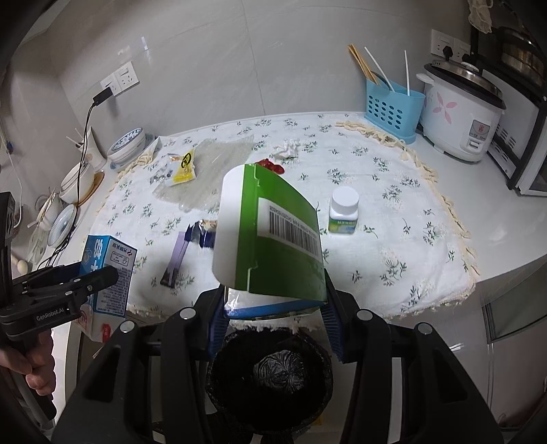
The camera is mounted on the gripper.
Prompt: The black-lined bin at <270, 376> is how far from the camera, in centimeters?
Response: 53.3

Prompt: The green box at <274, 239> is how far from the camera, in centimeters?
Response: 8.2

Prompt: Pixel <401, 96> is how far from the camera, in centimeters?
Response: 34.9

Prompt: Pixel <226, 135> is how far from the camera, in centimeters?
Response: 54.5

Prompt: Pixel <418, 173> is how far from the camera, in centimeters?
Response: 36.4

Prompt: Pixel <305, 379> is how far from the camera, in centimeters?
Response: 50.8

